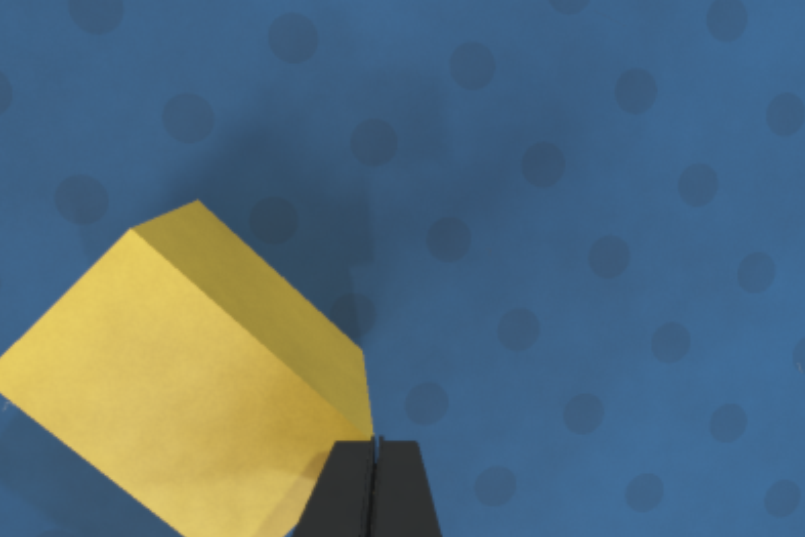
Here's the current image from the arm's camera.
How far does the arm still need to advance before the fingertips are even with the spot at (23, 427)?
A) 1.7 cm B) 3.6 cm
B) 3.6 cm
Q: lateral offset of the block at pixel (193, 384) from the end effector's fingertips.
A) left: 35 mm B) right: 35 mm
A) left: 35 mm
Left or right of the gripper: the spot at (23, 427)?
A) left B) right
A) left
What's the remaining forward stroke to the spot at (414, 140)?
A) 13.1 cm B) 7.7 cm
B) 7.7 cm
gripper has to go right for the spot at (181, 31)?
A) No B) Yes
A) No
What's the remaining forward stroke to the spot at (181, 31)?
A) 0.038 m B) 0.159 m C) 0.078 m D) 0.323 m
C) 0.078 m
